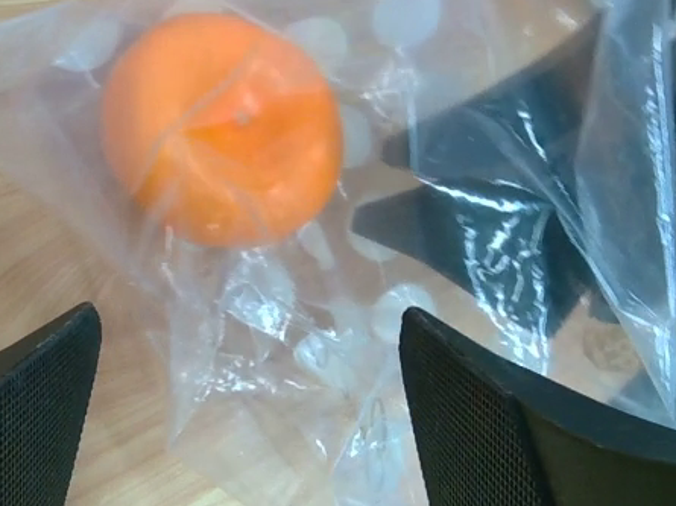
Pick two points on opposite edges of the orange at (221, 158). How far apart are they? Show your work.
Actual size ≈ 8.5 cm
Opposite edges: (221, 15), (221, 246)
Size in the image = 246 - 15 = 231 px
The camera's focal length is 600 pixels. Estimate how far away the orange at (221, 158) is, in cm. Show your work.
Depth = focal length * actual size / size in the image = 600 * 8.5 / 231 = 22.1 cm
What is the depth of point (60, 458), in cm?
11.8
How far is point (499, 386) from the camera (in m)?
0.093
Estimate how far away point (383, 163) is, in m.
0.270
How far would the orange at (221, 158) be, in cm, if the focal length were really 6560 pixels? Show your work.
Depth = focal length * actual size / size in the image = 6560 * 8.5 / 231 = 241.4 cm
